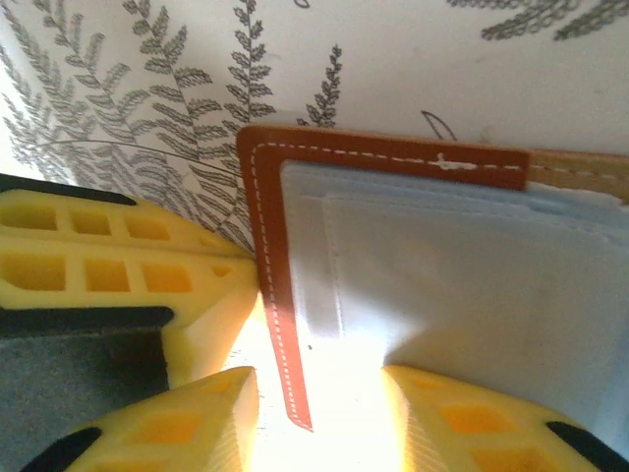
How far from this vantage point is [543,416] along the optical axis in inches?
2.53

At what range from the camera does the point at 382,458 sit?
11.8 centimetres

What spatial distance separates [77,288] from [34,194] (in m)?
0.033

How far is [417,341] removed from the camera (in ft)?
0.271

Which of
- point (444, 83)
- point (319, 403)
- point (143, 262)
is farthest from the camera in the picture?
point (319, 403)

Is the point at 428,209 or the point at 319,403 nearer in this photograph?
the point at 428,209

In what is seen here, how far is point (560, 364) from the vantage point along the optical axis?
6.8 centimetres

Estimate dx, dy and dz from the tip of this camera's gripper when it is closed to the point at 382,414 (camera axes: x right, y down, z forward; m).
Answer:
(0.016, 0.011, 0.005)

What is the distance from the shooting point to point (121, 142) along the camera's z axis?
11.4cm

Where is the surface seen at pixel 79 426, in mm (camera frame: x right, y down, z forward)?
(-44, 35, 70)

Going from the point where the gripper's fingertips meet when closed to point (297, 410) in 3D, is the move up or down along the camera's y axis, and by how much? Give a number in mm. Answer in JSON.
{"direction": "down", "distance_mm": 25}

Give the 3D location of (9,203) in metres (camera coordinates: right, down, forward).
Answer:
(-0.064, -0.007, 0.079)

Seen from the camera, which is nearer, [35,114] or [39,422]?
[39,422]

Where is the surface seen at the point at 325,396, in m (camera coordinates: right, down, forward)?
(0.002, 0.047, 0.113)

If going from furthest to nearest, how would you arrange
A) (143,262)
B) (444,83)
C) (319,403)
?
1. (319,403)
2. (143,262)
3. (444,83)

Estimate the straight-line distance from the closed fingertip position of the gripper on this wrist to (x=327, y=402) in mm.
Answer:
26

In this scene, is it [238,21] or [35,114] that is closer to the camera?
[238,21]

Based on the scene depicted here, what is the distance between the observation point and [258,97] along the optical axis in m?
0.081

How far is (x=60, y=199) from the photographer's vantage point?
89 millimetres

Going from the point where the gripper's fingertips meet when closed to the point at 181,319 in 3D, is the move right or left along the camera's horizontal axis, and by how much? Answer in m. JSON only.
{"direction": "left", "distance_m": 0.027}

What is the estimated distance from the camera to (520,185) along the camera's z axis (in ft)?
0.198

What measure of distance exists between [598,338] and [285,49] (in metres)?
0.076

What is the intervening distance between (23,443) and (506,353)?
0.088m

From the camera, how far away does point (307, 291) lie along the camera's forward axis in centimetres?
9.4

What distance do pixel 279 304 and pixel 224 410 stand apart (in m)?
0.038

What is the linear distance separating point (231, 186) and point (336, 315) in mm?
42

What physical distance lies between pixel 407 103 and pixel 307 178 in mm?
25
